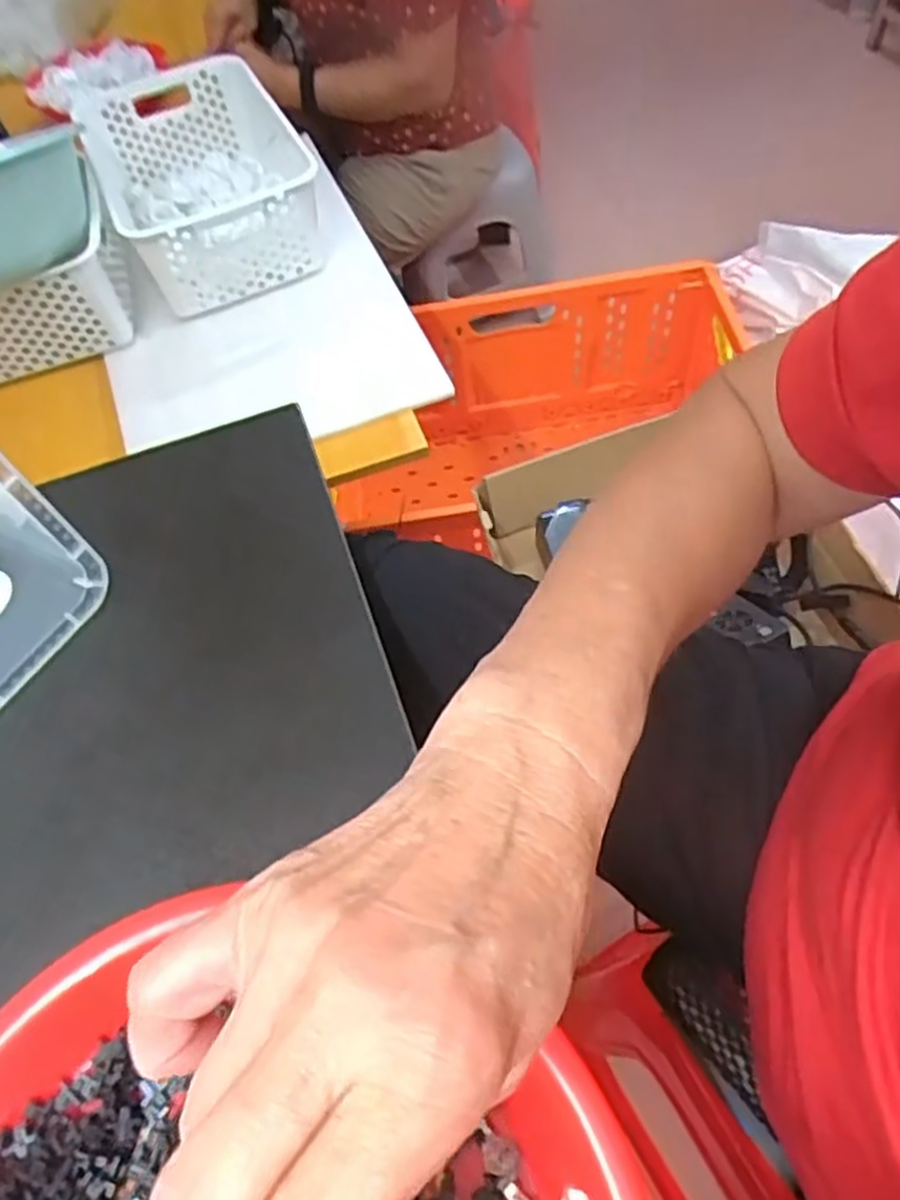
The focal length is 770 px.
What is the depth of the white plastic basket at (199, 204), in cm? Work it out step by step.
Edge pixels: (169, 69), (254, 298)
Physical size: about 28.0 cm
Apparent size = sqrt((254 - 169)^2 + (298 - 69)^2) = 244 px
Distance = focal length * physical size / apparent size = 770 * 28.0 / 244 = 88.4 cm
